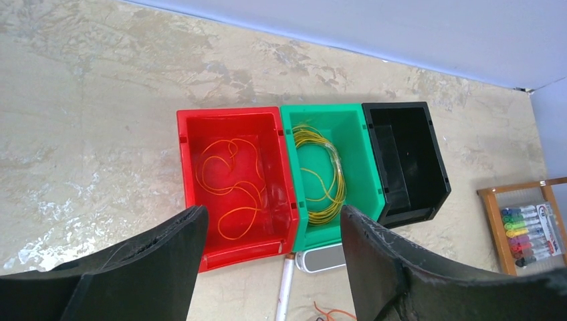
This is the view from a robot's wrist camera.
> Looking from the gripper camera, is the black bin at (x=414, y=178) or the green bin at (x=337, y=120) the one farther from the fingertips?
The black bin
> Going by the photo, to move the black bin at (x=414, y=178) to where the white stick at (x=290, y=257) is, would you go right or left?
Left
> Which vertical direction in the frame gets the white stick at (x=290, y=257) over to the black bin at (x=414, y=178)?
Up
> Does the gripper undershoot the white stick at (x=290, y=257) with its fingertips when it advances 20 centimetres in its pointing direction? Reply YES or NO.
NO
